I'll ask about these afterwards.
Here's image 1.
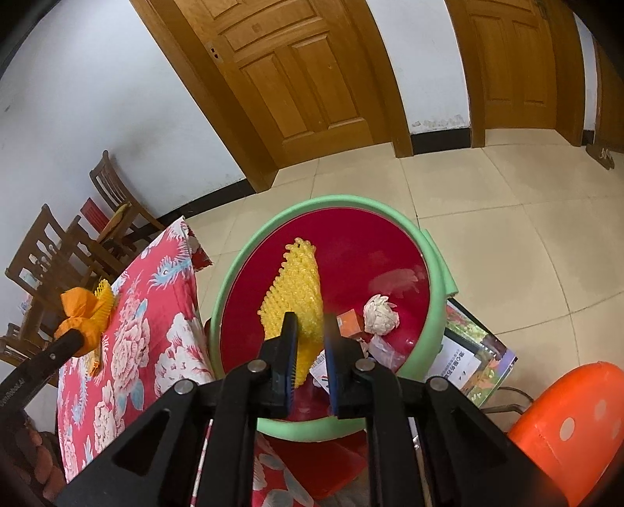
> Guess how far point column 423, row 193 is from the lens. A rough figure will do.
944 mm
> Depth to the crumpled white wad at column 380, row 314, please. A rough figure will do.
375 mm
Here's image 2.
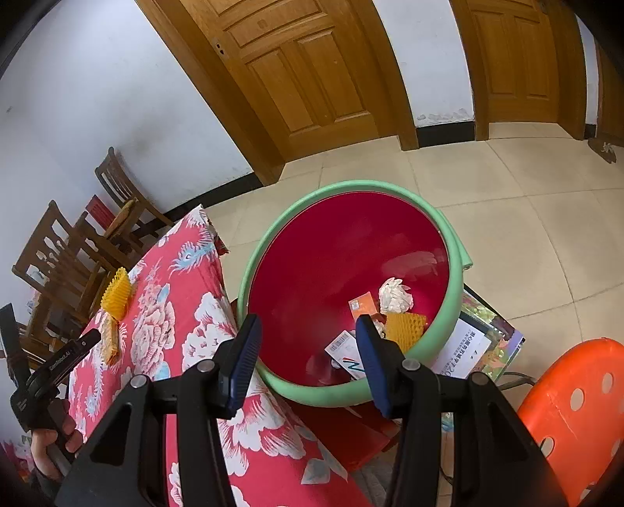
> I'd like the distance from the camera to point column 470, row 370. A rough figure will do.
299 mm
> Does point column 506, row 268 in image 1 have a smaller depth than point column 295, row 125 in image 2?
Yep
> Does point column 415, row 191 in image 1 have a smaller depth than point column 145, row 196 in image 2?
Yep
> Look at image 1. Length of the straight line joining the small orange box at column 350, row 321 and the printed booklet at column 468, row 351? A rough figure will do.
215 mm
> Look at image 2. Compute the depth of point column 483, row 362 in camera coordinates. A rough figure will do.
295 mm
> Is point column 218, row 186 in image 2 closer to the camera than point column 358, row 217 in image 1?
Nope
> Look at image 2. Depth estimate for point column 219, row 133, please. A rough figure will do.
1226 mm
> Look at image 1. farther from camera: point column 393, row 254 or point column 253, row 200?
Point column 253, row 200
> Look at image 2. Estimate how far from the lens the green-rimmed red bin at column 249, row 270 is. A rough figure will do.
298 mm
